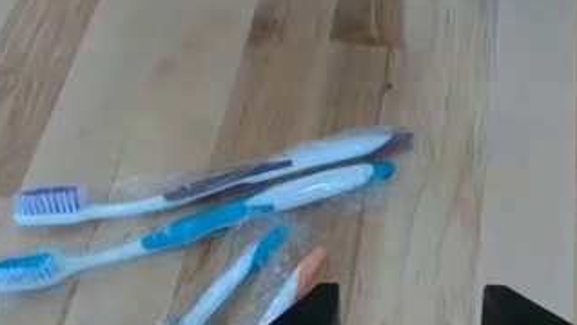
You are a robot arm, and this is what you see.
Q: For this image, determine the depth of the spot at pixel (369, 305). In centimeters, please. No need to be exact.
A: Around 25 centimeters.
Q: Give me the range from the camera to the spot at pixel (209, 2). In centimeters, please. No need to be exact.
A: That's 34 centimeters.
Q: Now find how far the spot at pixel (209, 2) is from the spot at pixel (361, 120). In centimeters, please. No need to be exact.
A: Looks like 11 centimeters.
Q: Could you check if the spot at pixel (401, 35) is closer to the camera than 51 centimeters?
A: yes
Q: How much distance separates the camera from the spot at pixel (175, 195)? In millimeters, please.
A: About 281 millimeters from the camera.
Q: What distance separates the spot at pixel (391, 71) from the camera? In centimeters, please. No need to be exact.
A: Around 31 centimeters.
